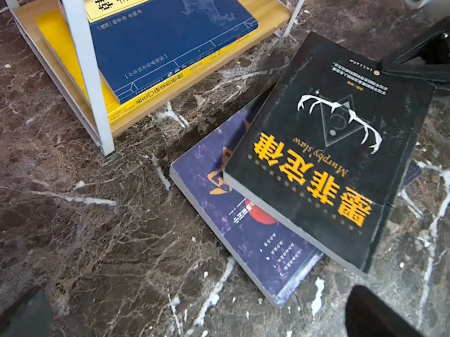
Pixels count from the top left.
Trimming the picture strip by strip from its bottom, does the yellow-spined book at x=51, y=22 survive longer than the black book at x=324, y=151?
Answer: yes
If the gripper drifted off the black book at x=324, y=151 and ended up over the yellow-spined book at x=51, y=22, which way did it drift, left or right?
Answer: left
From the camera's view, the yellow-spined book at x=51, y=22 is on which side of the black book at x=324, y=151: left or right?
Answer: left
